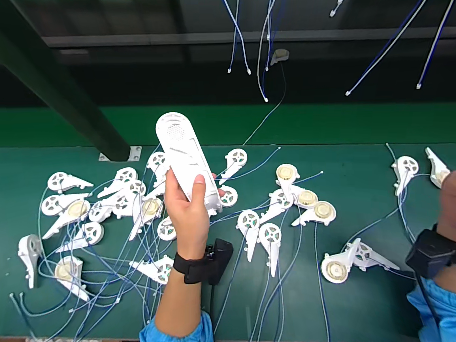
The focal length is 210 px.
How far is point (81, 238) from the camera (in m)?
0.413
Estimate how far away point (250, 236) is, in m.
0.415
